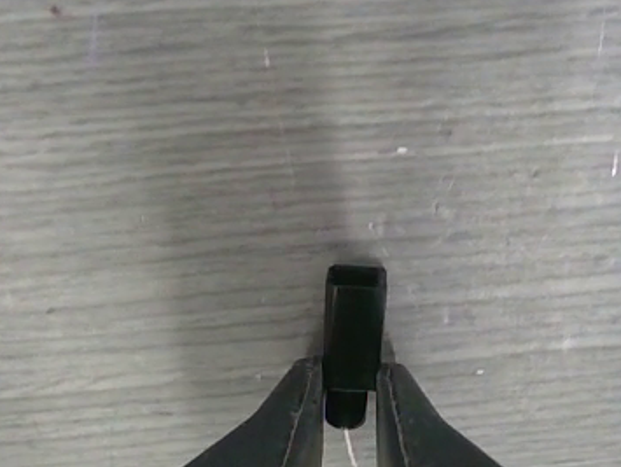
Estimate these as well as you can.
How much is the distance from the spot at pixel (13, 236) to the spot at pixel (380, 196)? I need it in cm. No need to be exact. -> 7 centimetres
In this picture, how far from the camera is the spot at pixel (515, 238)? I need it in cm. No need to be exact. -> 14 centimetres
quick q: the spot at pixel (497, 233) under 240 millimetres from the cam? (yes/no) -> yes
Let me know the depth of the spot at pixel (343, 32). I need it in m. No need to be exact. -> 0.13 metres
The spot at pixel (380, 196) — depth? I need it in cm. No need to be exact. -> 14 centimetres
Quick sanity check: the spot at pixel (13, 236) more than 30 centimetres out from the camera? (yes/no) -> no
